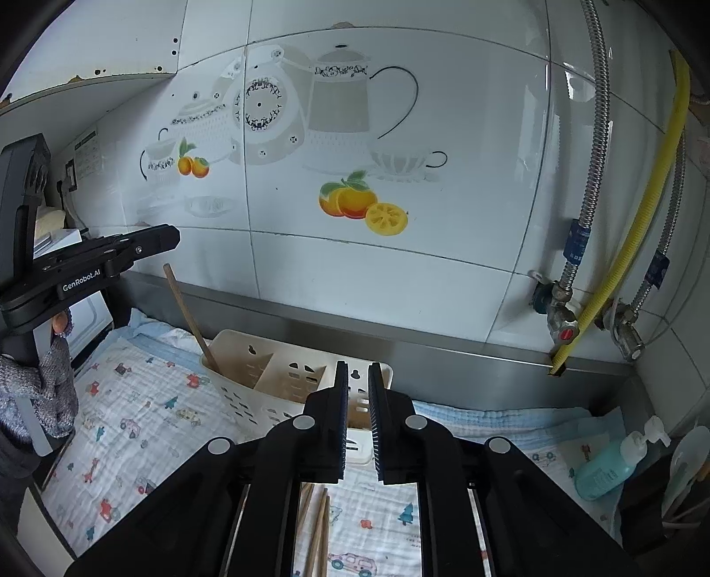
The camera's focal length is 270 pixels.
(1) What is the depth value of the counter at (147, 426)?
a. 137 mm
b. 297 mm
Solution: b. 297 mm
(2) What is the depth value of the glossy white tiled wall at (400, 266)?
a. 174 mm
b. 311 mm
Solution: b. 311 mm
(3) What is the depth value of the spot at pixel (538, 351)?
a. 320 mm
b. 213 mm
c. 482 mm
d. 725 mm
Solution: a. 320 mm
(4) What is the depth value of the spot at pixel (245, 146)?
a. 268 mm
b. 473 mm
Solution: a. 268 mm
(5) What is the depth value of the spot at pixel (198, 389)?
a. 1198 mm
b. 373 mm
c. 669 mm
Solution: b. 373 mm
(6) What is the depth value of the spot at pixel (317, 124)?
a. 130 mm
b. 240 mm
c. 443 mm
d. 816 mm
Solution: b. 240 mm
